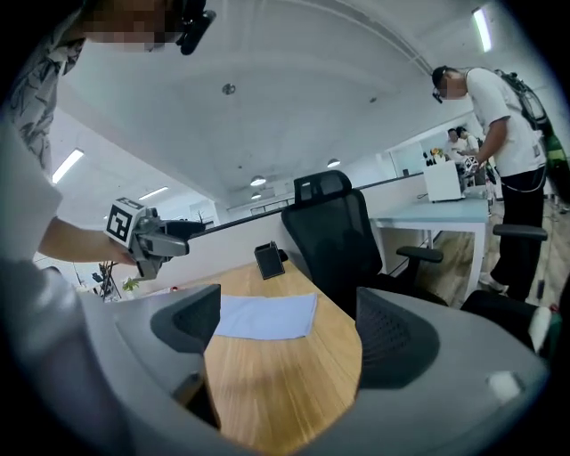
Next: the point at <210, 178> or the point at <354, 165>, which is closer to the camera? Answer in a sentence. The point at <210, 178> is in front.
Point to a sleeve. <265, 316>
